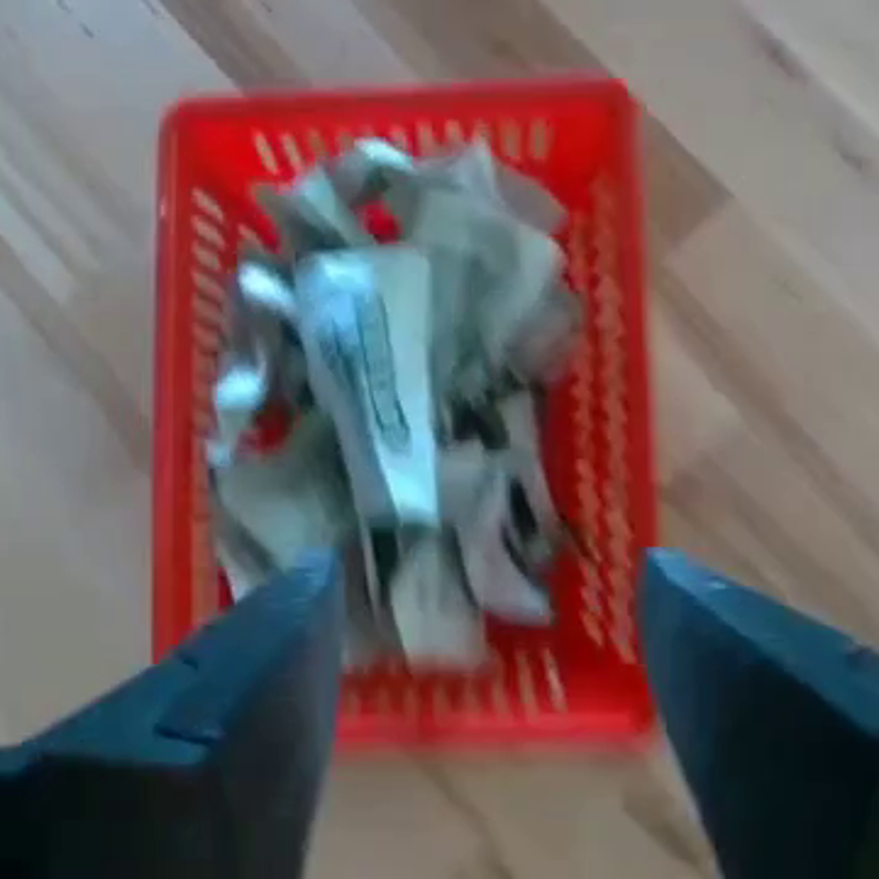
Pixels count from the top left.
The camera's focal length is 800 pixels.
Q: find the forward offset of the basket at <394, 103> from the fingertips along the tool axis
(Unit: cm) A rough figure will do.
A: 11 centimeters
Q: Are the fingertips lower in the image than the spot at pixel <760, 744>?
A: no
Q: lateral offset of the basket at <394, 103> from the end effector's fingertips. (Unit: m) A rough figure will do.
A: left by 0.02 meters
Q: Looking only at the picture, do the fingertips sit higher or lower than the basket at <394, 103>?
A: lower
